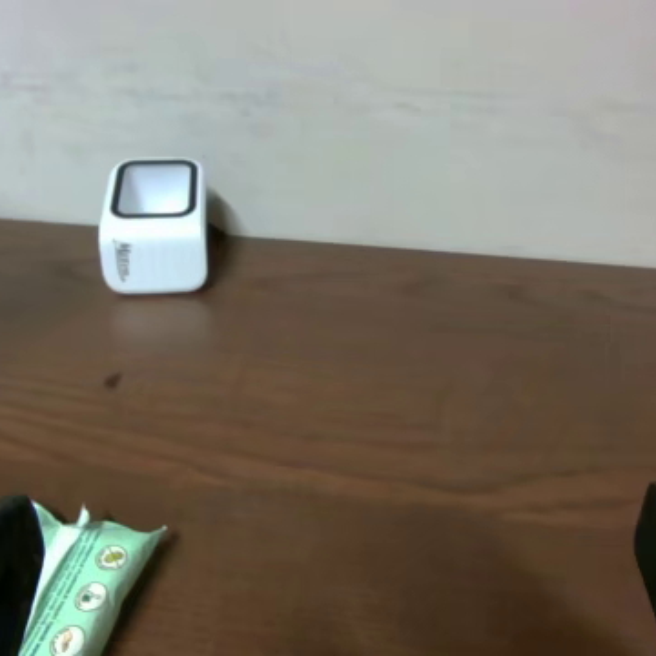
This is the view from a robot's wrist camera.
Query: If I widen the canvas only on the side opposite where the white barcode scanner lies relative to the gripper, do I extend the right or left edge?
Result: right
Query: If the camera were rotated 180 degrees about its viewing axis, would the white barcode scanner appear to the left of the gripper?
Result: no
Query: If the lens is focused on the white barcode scanner, should I tell the photographer to turn the focus nearer or farther to sharpen the green packet near [97, 556]?
Result: nearer
Query: Would the green packet near [97, 556] need a longer hook than the white barcode scanner to pull it in to the camera?
Result: no
Query: Would rotating the camera to the right push the green packet near [97, 556] further from the centre of view?
Result: yes
